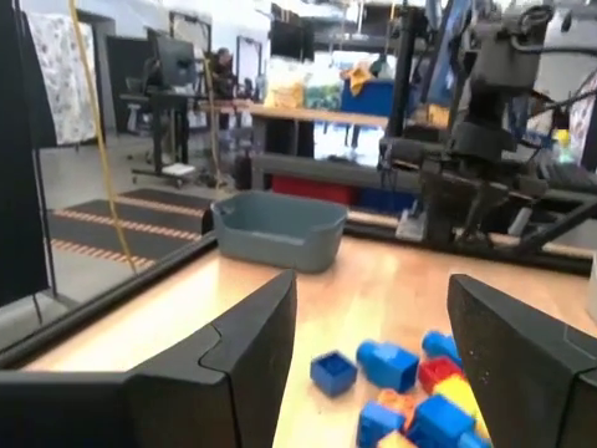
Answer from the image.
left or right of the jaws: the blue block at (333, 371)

Left

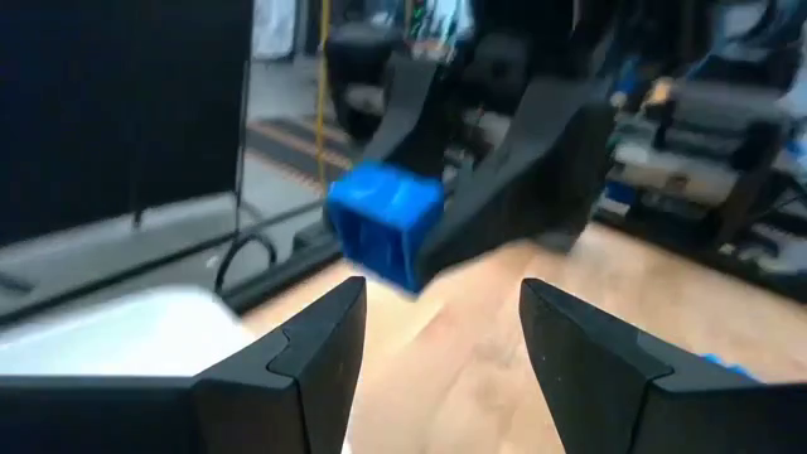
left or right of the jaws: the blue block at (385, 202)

Left

